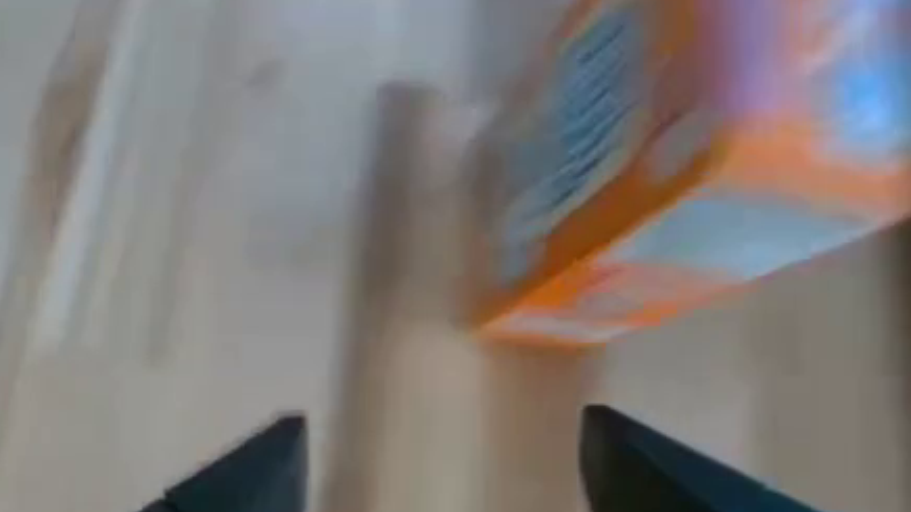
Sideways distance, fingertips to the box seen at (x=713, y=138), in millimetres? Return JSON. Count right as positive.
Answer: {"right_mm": 43}
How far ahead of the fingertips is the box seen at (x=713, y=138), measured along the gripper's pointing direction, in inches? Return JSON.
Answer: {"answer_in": 0.7}
